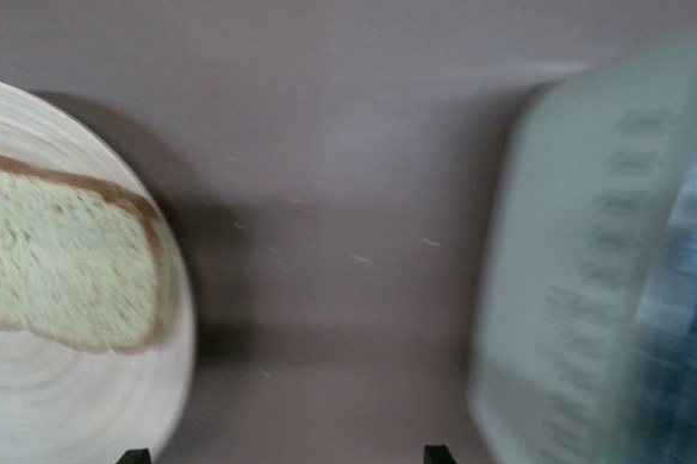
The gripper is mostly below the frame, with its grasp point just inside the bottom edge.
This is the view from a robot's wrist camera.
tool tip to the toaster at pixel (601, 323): 12.0 centimetres
